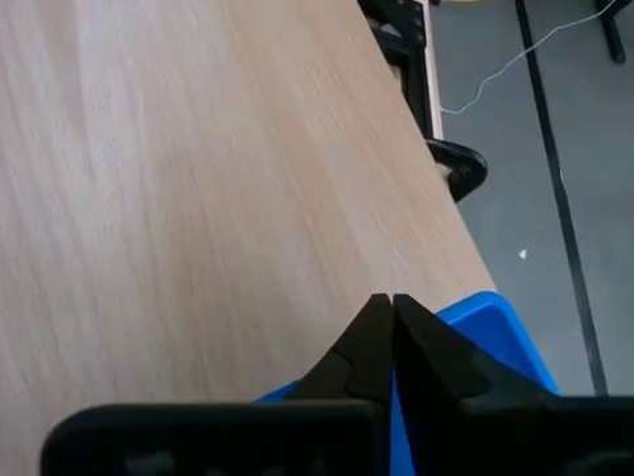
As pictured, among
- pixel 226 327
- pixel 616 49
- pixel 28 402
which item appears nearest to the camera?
pixel 28 402

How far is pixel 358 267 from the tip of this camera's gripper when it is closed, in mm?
62

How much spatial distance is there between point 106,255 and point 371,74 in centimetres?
14.1

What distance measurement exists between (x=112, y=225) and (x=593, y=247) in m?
1.94

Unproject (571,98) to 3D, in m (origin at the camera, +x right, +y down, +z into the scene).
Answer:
(1.208, -0.662, 1.933)

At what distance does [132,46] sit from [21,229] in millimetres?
78

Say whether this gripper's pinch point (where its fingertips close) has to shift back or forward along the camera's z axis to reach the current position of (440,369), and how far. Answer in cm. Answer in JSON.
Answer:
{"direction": "back", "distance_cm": 4.1}

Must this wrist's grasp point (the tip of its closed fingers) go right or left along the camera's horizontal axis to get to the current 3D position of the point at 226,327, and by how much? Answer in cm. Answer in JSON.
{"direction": "left", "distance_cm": 5.0}

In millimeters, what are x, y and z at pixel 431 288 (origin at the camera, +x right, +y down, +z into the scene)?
(48, 21, 177)

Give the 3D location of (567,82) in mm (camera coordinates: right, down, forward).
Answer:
(1203, -746, 1958)

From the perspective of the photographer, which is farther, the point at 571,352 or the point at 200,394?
the point at 571,352

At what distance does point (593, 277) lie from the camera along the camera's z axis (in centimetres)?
160.7

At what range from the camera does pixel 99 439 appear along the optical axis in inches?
1.46

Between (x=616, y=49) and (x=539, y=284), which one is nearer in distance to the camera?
(x=539, y=284)

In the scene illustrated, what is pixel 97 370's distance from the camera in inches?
5.05

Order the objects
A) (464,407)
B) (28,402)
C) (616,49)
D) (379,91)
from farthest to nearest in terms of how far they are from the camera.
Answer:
(616,49) > (379,91) > (28,402) > (464,407)

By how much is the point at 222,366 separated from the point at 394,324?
0.07m

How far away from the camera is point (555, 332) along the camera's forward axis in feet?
4.77

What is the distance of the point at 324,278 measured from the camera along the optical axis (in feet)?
0.53

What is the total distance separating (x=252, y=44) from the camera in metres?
0.19

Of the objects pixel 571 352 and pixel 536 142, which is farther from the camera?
pixel 536 142

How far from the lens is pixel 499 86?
177.0 centimetres

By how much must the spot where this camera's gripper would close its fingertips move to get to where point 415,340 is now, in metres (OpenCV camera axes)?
(-0.002, 0.000, -0.029)

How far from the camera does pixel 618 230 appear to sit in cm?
175.5

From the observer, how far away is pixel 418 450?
0.08m

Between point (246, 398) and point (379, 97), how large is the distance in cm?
14.4

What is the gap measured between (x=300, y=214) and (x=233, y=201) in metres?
0.03
